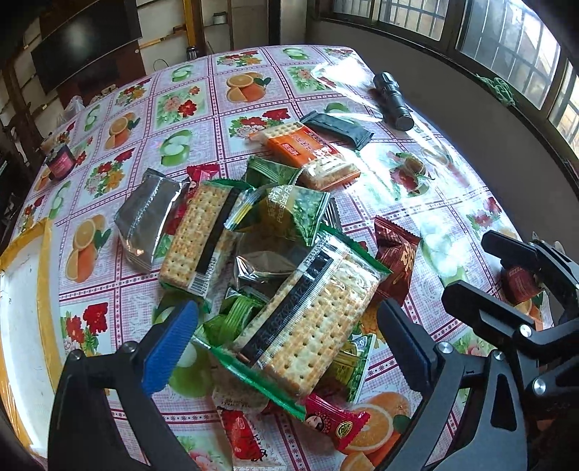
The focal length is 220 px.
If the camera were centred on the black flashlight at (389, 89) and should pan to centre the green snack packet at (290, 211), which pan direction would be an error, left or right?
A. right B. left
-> A
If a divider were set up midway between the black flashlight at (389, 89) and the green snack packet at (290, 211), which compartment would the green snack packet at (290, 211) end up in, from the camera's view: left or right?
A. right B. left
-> B
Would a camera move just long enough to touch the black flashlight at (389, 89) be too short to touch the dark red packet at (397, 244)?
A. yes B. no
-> B
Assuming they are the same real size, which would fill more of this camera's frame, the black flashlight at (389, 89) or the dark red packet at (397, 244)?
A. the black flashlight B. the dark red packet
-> B
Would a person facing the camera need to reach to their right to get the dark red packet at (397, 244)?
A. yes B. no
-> B
